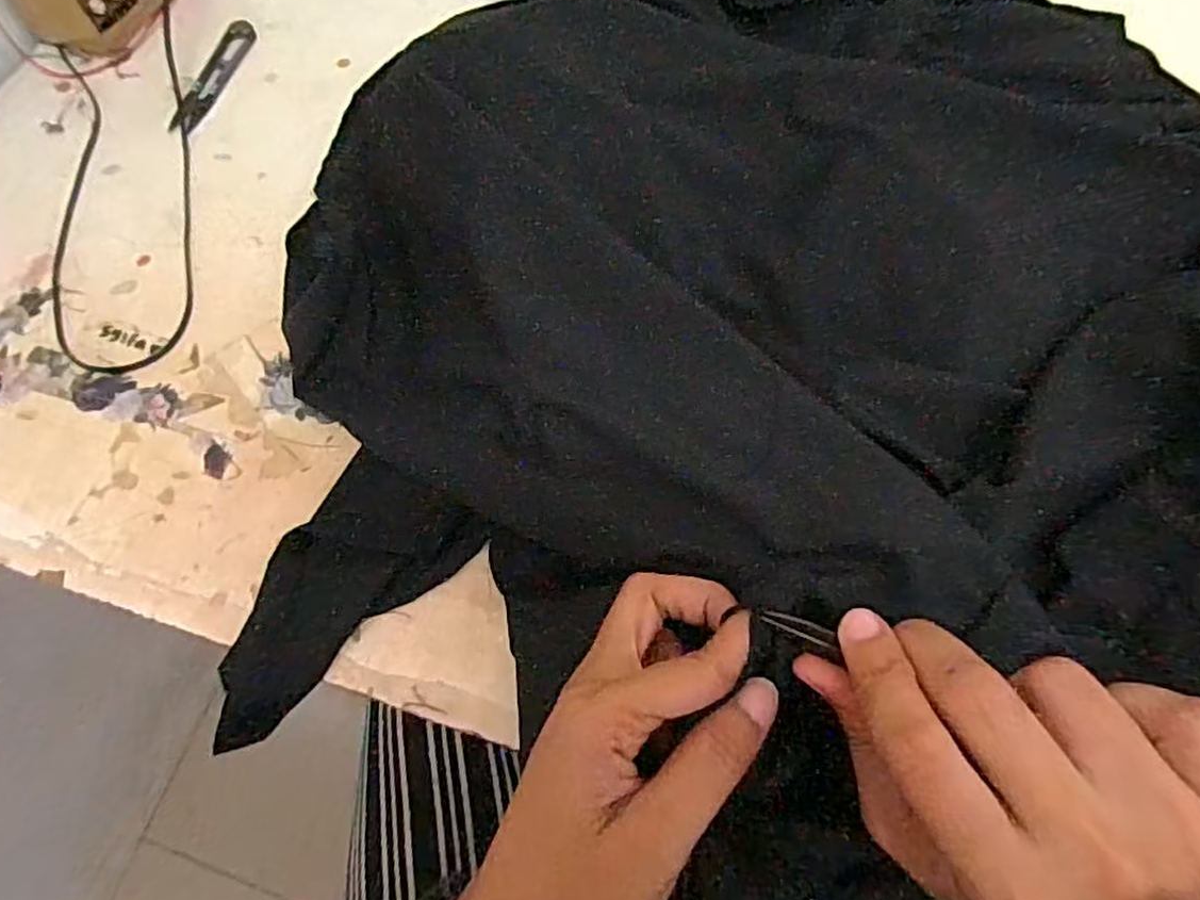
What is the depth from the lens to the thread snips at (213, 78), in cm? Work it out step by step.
Edges: (249, 22), (179, 131)
Physical span across the line of sight ~ 10.2 cm
Span in pixels = sqrt((249 - 179)**2 + (131 - 22)**2) = 130 px
Focal length ~ 700 px
Distance from the camera = focal length * physical span / span in pixels = 700 * 10.2 / 130 = 54.9 cm
